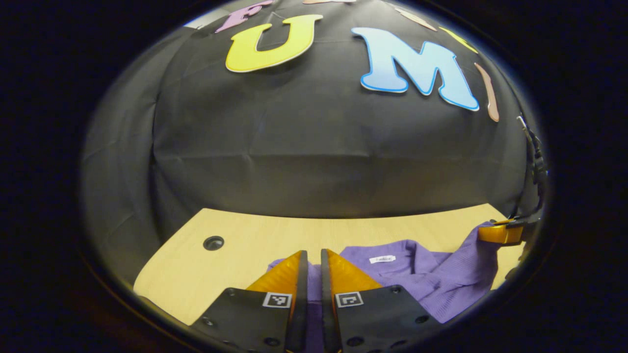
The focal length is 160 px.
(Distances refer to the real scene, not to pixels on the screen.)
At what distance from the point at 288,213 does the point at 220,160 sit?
0.30 meters

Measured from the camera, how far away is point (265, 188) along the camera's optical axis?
1.530 feet

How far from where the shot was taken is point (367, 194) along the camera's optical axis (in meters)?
0.43

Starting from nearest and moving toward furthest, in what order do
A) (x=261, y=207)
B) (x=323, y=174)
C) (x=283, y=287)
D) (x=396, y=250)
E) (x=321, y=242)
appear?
1. (x=283, y=287)
2. (x=396, y=250)
3. (x=321, y=242)
4. (x=323, y=174)
5. (x=261, y=207)

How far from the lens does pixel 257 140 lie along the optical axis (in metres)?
0.41

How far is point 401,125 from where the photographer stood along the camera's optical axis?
343 millimetres

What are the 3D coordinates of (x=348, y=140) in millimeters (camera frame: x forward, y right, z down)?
(382, 89, -116)

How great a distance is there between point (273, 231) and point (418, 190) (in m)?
0.45

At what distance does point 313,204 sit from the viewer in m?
0.46

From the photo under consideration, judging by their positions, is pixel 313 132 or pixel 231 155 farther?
pixel 231 155

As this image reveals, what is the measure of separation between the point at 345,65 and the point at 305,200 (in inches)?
18.05

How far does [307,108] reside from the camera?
367mm

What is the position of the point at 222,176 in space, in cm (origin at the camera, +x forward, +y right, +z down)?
(47.9, -31.6, -1.4)

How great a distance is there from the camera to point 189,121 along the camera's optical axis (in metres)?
0.41

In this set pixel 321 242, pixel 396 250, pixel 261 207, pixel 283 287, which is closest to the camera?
pixel 283 287

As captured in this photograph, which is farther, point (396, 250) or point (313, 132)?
point (313, 132)

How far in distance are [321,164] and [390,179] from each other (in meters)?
0.20

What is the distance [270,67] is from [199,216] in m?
0.57

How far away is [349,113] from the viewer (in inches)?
14.04

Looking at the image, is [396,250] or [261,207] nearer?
[396,250]

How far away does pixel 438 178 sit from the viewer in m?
0.38

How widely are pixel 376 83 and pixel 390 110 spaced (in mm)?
92

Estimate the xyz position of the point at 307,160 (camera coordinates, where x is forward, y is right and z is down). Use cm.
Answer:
(41.6, -1.4, -6.0)
